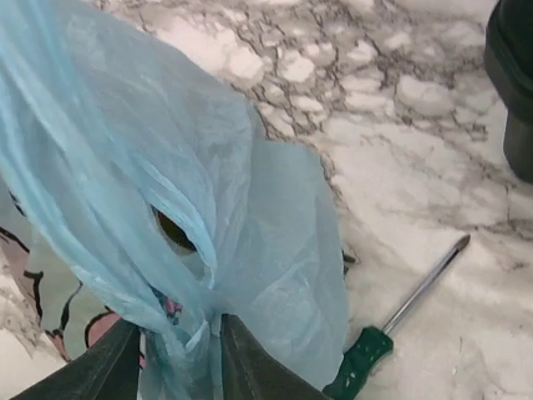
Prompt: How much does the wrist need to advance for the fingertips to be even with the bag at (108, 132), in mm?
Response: 25 millimeters.

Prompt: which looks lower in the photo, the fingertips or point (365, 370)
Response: Point (365, 370).

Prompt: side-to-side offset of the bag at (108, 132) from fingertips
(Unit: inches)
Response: Left by 0.7 inches.

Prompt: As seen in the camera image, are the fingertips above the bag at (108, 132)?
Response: No.

